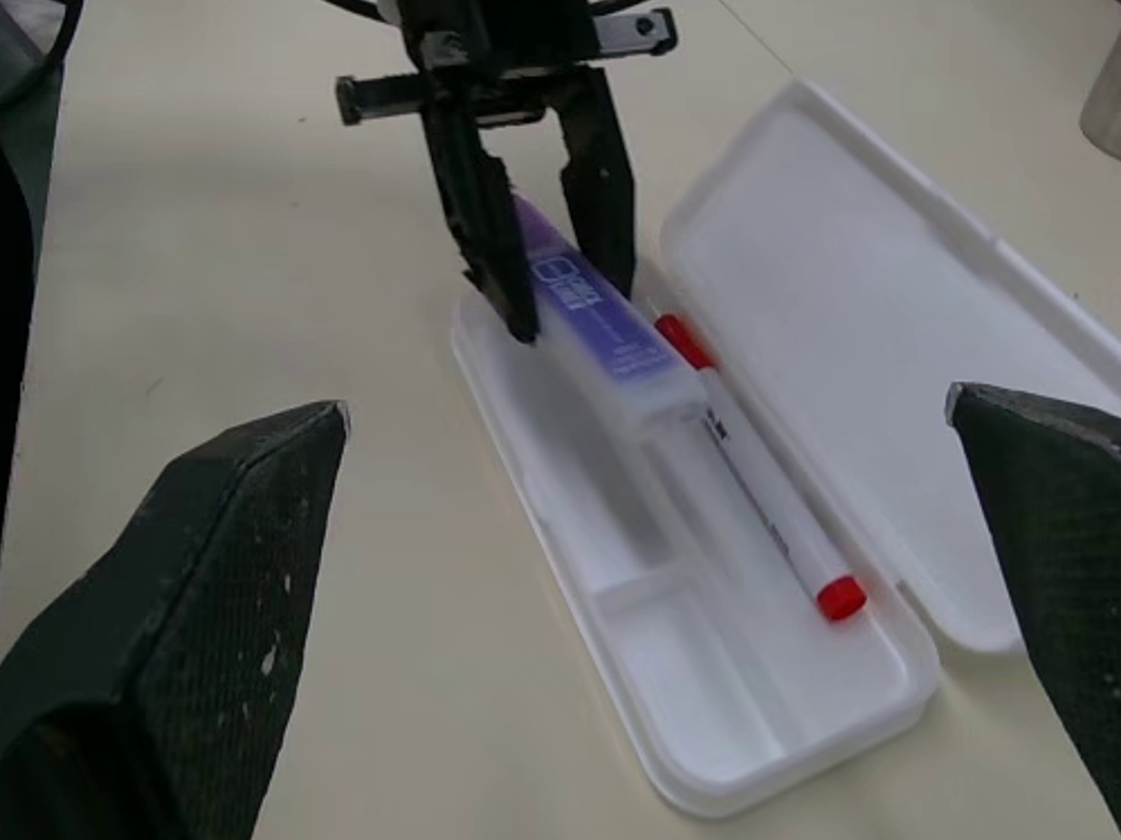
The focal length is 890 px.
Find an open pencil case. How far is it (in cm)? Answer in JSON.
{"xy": [933, 340], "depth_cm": 27.6}
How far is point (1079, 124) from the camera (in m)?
0.510
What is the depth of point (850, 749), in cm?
24.4
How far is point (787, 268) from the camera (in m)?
0.321
